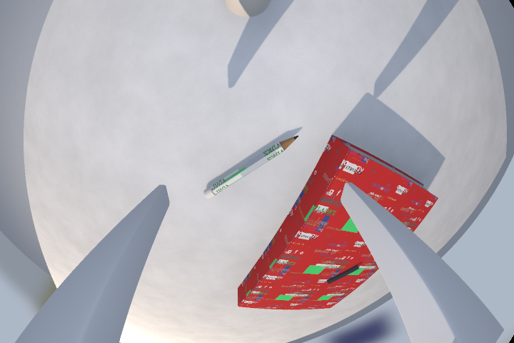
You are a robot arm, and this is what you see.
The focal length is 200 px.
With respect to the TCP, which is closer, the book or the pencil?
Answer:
pencil
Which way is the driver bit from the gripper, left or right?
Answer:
right
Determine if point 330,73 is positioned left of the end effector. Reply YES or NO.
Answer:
NO
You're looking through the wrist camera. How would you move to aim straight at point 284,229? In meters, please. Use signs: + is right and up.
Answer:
0.032, -0.068
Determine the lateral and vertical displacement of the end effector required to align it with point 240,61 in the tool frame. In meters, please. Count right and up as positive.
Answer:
-0.010, 0.073
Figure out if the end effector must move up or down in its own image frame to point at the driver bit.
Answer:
down
